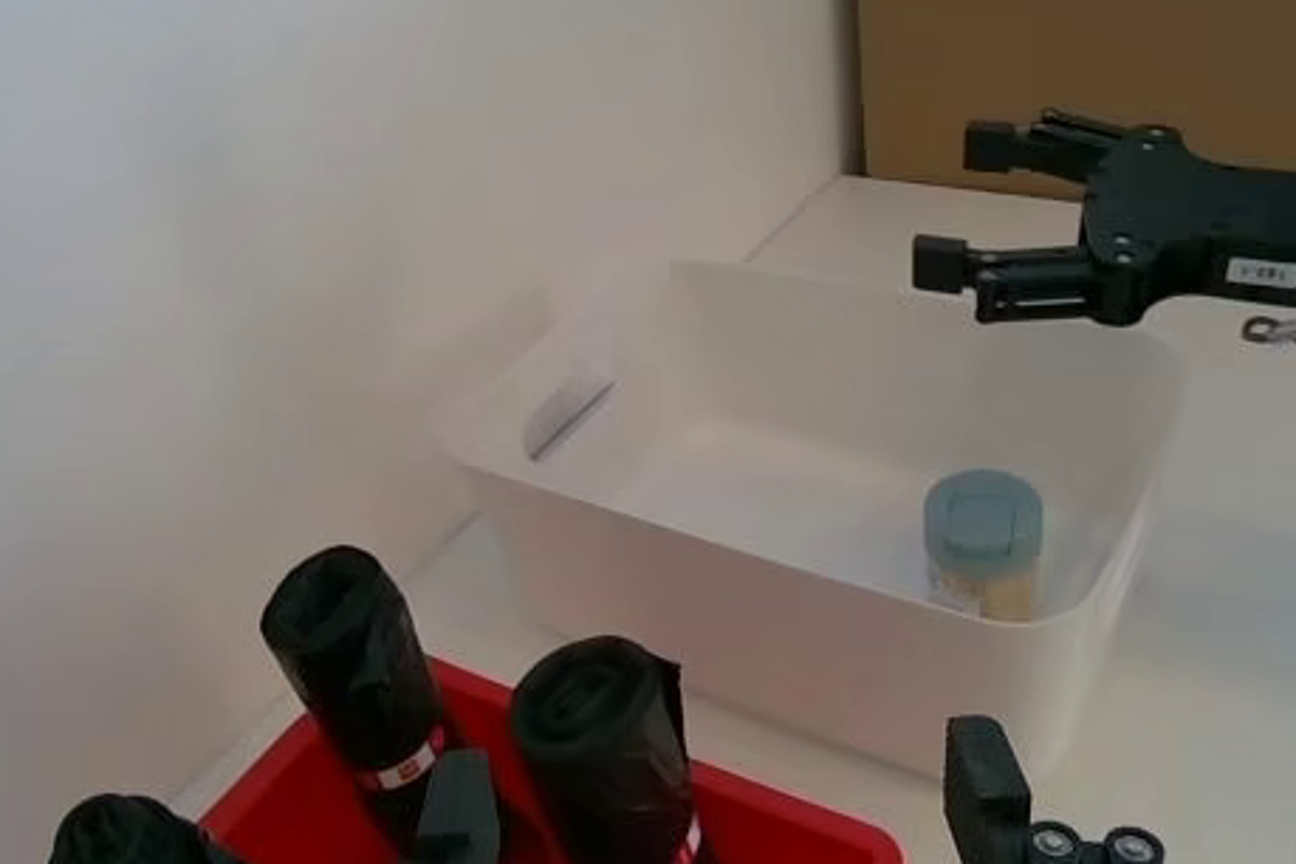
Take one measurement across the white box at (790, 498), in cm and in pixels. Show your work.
Actual size ≈ 21.8 cm
Opposite edges: (735, 705), (848, 285)
Size in the image = sqrt((848 - 735)^2 + (705 - 285)^2) = 435 px
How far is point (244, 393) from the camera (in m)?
0.50
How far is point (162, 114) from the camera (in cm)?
44.4
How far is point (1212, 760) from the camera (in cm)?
46.1
